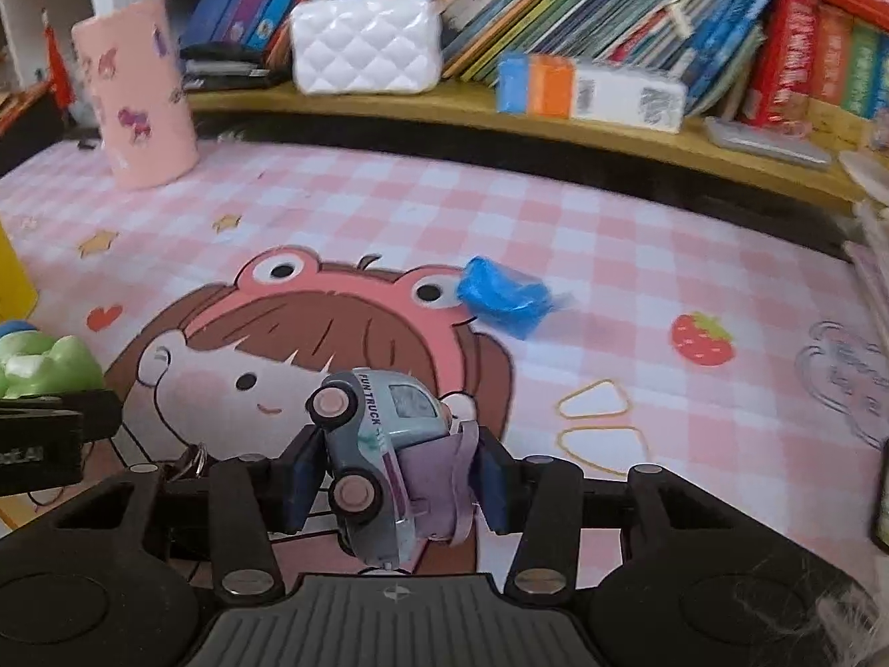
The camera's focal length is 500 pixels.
The distance from the small toy truck at (385, 456) to the white quilted toy handbag at (365, 43) is 35.7 centimetres.
The estimate for the length of the blue crumpled wrapper at (505, 293) is 4.2 centimetres.
To grasp the blue crumpled wrapper at (505, 293), the gripper must open about 2.7 centimetres.
